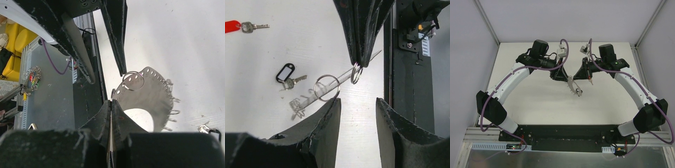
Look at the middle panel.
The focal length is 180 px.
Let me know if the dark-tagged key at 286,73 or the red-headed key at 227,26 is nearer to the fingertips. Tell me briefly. The dark-tagged key sits closer.
